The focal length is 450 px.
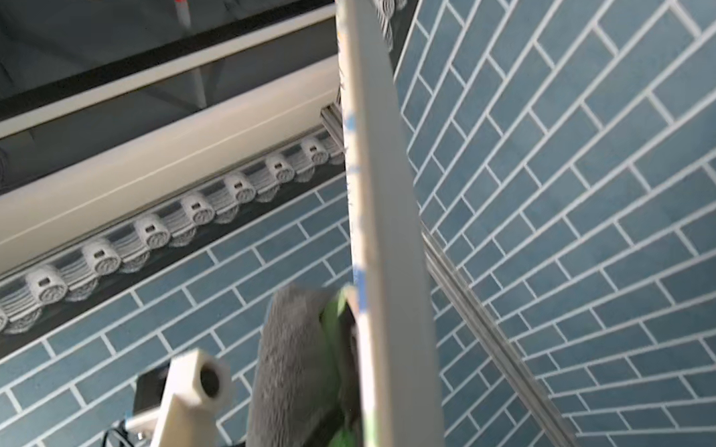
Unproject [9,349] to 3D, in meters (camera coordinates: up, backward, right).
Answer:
(-0.161, -0.657, -0.456)

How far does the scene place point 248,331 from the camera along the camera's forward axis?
0.730 meters

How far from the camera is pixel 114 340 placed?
687 mm

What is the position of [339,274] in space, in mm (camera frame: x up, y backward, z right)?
(-87, -795, -25)

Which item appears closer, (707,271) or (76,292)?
(707,271)

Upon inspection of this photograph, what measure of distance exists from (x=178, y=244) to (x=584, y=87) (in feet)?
2.028

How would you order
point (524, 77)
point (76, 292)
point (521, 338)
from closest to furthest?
point (524, 77) < point (76, 292) < point (521, 338)

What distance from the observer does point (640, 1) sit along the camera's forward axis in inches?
14.95

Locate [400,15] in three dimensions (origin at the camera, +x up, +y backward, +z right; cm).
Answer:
(25.9, -63.2, 6.4)

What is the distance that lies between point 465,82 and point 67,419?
2.203 ft

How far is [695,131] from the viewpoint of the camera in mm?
381

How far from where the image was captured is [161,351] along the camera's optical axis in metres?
0.693

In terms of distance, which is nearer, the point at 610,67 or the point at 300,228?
the point at 610,67

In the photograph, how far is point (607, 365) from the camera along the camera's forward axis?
1.973 feet

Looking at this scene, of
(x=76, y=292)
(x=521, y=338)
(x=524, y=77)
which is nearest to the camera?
(x=524, y=77)

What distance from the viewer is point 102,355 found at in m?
0.676

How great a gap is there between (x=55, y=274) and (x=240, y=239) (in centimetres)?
24.9

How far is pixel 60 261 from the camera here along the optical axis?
0.696m

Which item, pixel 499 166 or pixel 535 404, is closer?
pixel 499 166

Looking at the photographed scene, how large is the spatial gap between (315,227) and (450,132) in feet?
0.956

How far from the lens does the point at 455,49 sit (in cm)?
58.4

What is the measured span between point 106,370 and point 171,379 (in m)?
0.496

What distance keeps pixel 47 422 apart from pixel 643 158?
2.580ft
